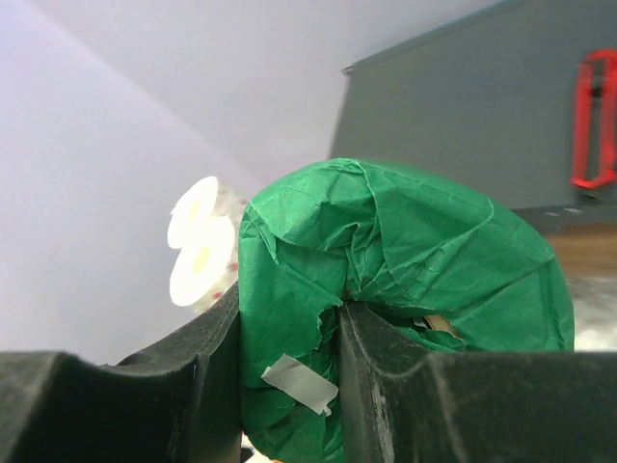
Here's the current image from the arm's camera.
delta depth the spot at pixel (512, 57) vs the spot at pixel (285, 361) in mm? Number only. 305
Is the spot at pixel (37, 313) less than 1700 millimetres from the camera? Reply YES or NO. YES
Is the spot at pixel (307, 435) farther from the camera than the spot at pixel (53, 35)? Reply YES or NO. NO
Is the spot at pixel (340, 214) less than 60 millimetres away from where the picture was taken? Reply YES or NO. NO
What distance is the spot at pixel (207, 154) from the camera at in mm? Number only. 993
